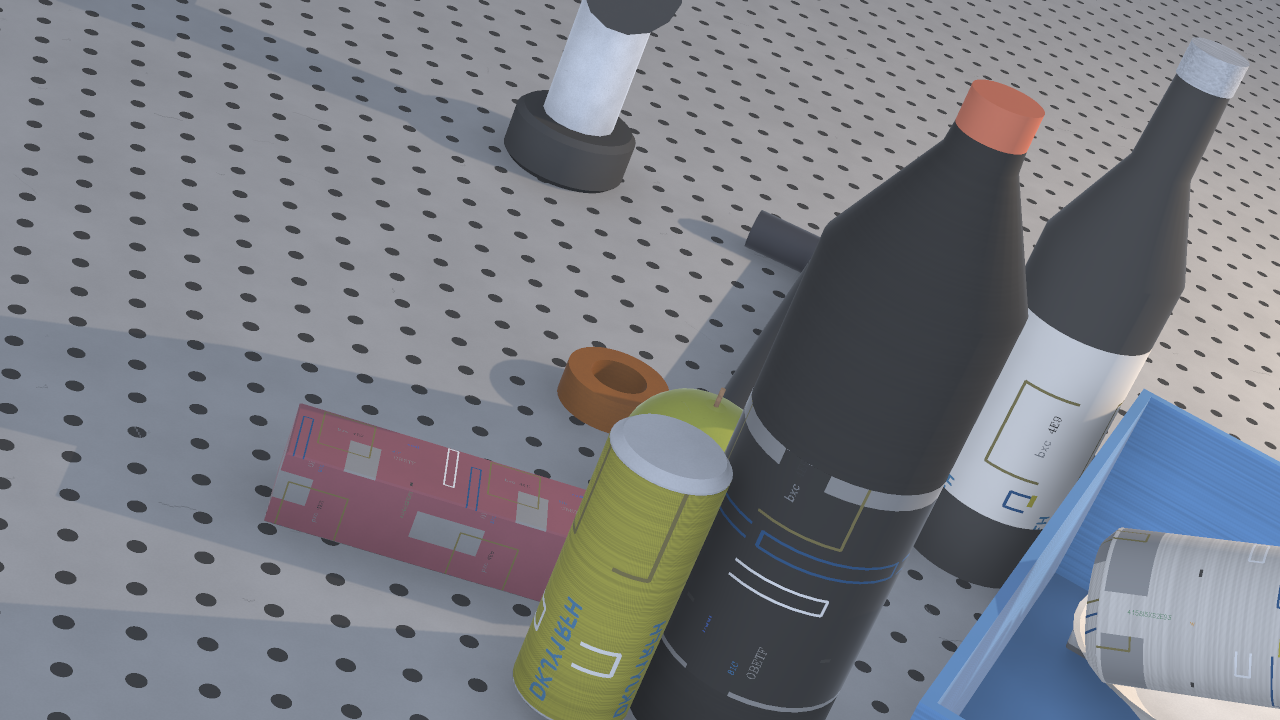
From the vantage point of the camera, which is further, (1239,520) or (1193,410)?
(1193,410)

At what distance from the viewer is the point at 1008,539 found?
1124mm

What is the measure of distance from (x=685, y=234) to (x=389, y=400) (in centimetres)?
35.6

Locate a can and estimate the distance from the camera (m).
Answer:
(621, 569), 0.868 m

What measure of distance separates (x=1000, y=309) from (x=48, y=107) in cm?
63.7

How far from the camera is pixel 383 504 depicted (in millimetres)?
957

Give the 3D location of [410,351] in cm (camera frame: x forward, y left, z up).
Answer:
(113.7, 12.1, 0.4)

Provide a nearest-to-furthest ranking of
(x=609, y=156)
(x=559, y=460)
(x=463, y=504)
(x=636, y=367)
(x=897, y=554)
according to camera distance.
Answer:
(x=897, y=554), (x=463, y=504), (x=559, y=460), (x=636, y=367), (x=609, y=156)

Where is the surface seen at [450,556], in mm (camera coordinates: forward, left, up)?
(971, 85, -89)

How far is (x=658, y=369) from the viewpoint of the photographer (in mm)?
1219

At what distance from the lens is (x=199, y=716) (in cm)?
83.7

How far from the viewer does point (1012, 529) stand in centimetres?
112.1

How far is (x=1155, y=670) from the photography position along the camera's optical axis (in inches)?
35.33

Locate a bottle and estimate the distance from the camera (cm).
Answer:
(854, 427), 84.0 cm

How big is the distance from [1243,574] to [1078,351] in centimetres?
21.1

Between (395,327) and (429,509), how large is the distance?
0.216m

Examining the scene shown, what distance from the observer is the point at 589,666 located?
0.891m

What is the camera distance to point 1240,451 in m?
1.109

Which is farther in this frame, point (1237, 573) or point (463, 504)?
point (463, 504)
